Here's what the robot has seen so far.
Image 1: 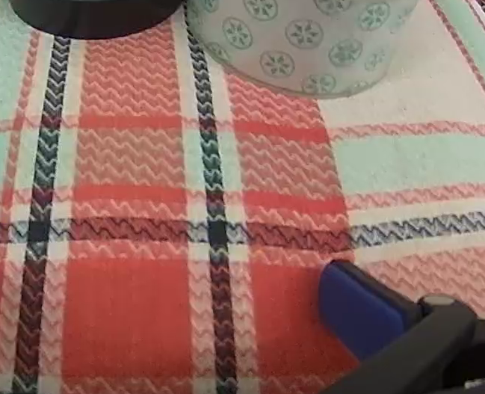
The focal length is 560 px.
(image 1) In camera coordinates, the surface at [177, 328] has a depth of 0.140 m.
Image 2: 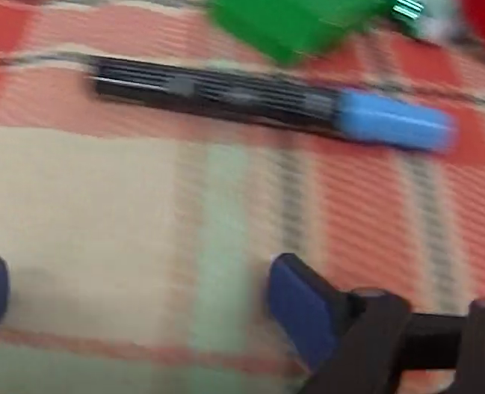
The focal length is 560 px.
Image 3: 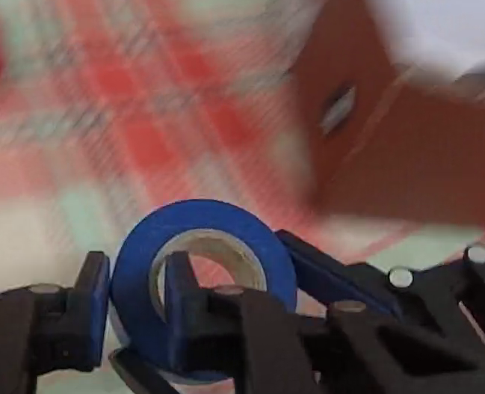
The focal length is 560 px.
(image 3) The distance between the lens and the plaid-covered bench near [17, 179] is 0.245 m.
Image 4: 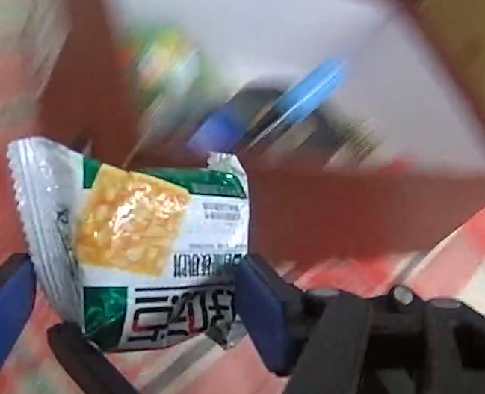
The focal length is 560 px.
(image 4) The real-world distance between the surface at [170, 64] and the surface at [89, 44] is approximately 0.111 m.
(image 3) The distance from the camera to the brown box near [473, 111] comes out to 0.218 m.
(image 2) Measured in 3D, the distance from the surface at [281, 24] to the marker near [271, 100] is 0.049 m.
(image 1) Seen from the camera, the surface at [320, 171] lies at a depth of 0.176 m.
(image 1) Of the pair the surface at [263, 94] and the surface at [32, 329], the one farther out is the surface at [263, 94].
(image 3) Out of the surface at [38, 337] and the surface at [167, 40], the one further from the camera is the surface at [167, 40].
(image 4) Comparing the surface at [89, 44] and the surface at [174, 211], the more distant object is the surface at [89, 44].
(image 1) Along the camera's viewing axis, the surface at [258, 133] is 0.180 m out.
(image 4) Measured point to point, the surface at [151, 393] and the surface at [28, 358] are 0.055 m apart.
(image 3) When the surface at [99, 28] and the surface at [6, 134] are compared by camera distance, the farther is the surface at [99, 28].
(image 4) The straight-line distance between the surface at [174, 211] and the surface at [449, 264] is 0.318 m.
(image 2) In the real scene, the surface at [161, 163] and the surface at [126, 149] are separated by 0.014 m, point to point.
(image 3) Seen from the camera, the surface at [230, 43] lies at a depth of 0.345 m.
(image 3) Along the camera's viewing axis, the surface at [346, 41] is 0.251 m out.
